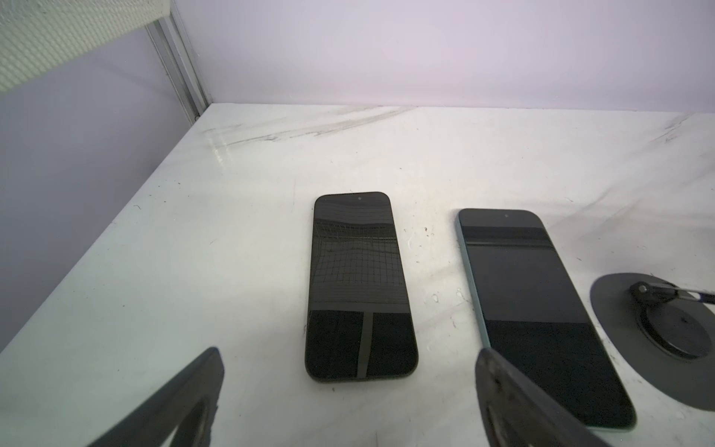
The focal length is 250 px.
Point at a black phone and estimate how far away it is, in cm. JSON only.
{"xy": [361, 343], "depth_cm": 16.4}
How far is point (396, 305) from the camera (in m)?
0.179
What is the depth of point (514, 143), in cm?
31.0
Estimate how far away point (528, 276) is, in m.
0.189
